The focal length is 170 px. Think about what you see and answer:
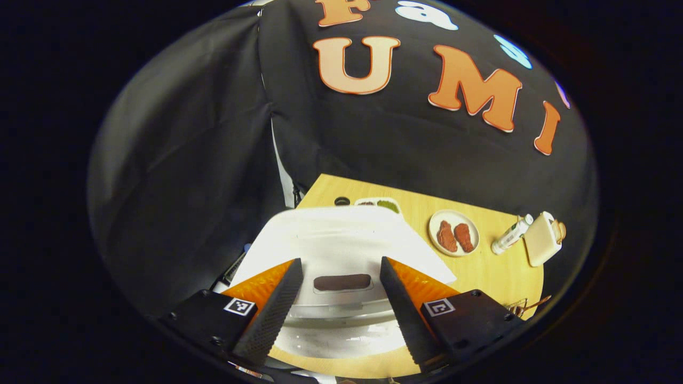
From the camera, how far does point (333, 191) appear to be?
2.168ft

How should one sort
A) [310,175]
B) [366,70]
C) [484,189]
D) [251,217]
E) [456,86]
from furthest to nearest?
1. [310,175]
2. [251,217]
3. [484,189]
4. [366,70]
5. [456,86]

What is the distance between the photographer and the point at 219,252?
0.635 metres

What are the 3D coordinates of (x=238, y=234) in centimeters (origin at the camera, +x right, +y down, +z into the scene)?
(-54.6, 24.1, 75.8)

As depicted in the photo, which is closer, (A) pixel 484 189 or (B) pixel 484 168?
(B) pixel 484 168

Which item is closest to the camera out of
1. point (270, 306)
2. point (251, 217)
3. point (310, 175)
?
point (270, 306)

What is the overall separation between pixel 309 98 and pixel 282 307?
2.692 feet

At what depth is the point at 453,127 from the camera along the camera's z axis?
1.595ft

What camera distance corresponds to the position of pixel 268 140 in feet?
2.682

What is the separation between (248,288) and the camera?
0.283ft

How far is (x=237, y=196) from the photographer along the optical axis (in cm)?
71.5

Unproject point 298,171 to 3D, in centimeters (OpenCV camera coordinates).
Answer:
(-27.2, -16.1, 103.6)

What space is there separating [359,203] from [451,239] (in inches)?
13.60

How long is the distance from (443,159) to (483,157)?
0.603 feet

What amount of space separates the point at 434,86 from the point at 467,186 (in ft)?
1.642

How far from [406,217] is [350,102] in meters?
0.547

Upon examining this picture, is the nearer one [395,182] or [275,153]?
[395,182]

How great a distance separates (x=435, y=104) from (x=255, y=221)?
108.1 centimetres

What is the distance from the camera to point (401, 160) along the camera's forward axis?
68.9cm

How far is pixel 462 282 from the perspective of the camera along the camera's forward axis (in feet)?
1.106

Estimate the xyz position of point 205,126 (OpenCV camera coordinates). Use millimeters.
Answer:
(-514, -290, 436)

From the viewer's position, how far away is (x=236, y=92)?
0.501 metres

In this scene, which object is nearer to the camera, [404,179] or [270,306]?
[270,306]
